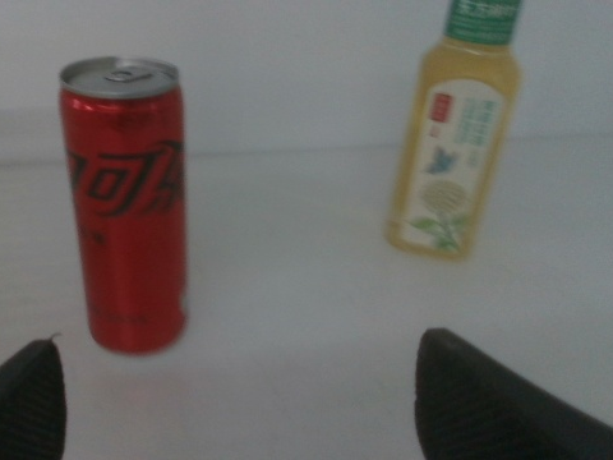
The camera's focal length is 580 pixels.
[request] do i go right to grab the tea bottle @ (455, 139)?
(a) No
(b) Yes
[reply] b
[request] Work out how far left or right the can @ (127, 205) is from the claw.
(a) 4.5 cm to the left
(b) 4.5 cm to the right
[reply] a
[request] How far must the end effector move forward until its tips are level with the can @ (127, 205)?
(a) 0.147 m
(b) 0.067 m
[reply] a
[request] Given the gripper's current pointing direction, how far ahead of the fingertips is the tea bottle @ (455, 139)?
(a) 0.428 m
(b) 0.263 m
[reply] b
